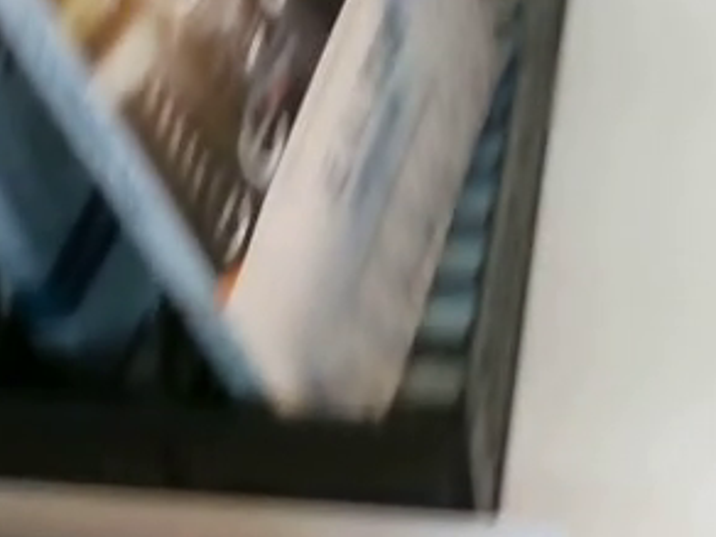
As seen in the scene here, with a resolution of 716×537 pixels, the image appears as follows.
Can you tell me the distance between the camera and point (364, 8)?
0.45 meters

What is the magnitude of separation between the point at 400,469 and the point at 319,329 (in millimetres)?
57

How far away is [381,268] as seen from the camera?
0.47m

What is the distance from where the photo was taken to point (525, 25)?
0.43m

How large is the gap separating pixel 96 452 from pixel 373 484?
0.08m

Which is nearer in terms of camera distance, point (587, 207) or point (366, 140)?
point (366, 140)

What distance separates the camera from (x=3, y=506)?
41.8cm

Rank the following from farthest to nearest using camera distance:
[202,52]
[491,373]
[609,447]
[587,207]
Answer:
1. [587,207]
2. [609,447]
3. [491,373]
4. [202,52]

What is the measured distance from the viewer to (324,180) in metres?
0.42

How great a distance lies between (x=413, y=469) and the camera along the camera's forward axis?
388mm

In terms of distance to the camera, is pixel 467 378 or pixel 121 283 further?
pixel 121 283

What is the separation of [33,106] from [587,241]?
0.19m

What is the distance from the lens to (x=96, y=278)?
0.48 metres

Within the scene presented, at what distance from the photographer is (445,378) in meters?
0.48

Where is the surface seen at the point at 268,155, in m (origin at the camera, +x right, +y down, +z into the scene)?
(-0.024, -0.030, 0.394)

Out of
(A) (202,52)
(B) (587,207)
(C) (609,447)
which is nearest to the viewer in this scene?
(A) (202,52)

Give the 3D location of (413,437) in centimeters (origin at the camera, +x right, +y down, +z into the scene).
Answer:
(1.4, 4.4, 37.6)

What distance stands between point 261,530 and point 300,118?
11.4 cm

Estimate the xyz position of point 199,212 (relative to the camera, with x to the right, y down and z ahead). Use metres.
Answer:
(-0.038, -0.014, 0.359)

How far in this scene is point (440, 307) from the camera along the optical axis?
502 mm

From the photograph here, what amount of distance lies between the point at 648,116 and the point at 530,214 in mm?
75

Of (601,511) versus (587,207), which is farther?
(587,207)

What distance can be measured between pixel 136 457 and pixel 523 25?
163mm
